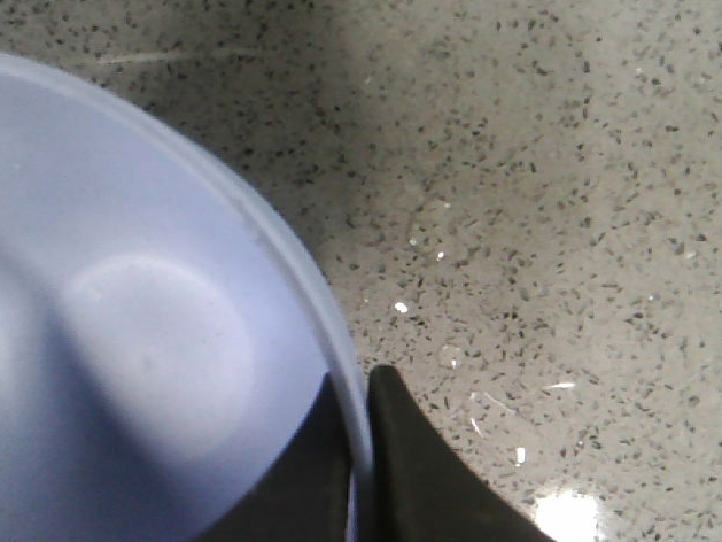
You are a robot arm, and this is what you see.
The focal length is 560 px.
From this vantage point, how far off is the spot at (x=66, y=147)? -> 11.9 centimetres
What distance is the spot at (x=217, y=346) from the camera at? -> 14.3 centimetres
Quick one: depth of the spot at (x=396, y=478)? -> 7.6 centimetres
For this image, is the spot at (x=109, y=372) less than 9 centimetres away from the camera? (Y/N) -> N
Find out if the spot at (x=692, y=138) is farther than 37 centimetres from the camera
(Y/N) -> N
